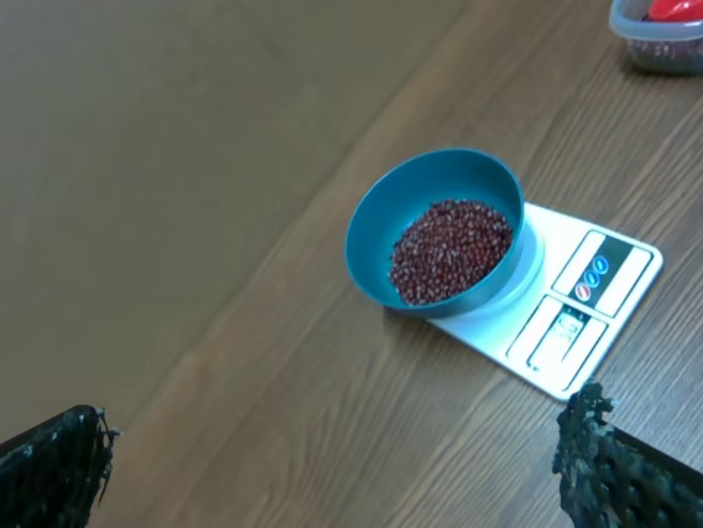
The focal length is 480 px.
viewer distance to the spot at <2, 57>: 41.7 centimetres
the spot at <327, 222> camera depth: 65.0 centimetres
distance camera to the spot at <665, 214>: 42.9 centimetres
straight-line distance the spot at <421, 104> to the spot at <2, 57>: 48.6 centimetres
the spot at <327, 222>–the spot at <665, 214> distance: 38.4 centimetres
Euclidean distance the spot at <346, 420> to the spot at <385, 166>: 33.6 centimetres
